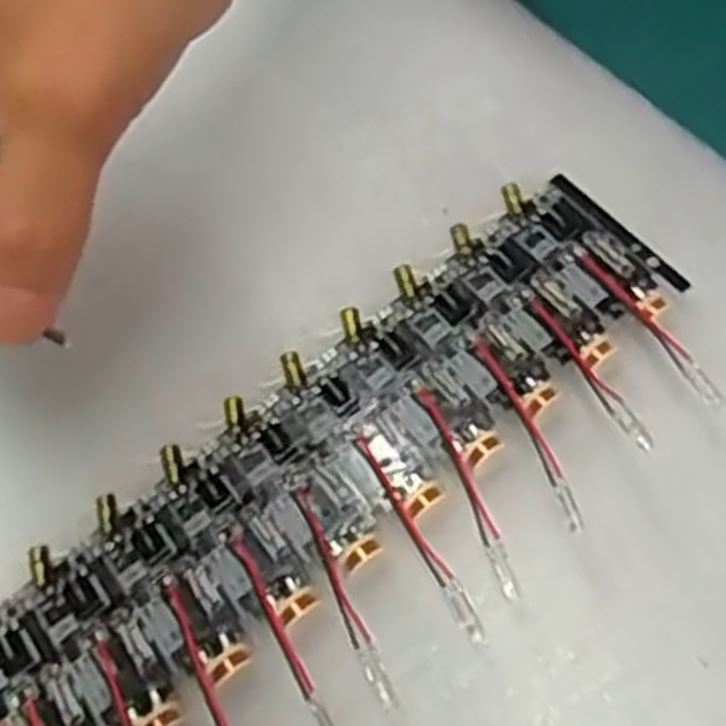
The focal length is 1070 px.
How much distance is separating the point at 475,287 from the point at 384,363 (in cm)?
2.7

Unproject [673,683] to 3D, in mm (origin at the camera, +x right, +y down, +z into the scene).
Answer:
(57, 58, 204)

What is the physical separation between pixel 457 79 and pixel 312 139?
40mm

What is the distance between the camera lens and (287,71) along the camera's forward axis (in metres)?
0.273

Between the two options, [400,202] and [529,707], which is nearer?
[529,707]

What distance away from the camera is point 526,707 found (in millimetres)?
207

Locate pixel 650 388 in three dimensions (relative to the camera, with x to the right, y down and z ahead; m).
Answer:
(0.061, 0.005, 0.225)

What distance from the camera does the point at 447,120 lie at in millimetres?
261

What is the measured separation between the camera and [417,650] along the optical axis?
21.3 cm

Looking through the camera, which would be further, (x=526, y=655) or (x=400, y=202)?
(x=400, y=202)

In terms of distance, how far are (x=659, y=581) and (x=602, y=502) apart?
0.018 metres

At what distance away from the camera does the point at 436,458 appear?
0.221 meters

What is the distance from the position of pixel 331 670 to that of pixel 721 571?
77mm

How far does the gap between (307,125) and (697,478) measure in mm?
126

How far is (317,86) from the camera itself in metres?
0.271

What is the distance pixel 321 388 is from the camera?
0.230m

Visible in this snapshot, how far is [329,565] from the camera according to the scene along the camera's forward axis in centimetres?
21.6

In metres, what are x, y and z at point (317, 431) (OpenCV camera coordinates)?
(-0.009, 0.013, 0.227)

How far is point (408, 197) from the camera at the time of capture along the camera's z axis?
254 mm

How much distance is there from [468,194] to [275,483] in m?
0.081
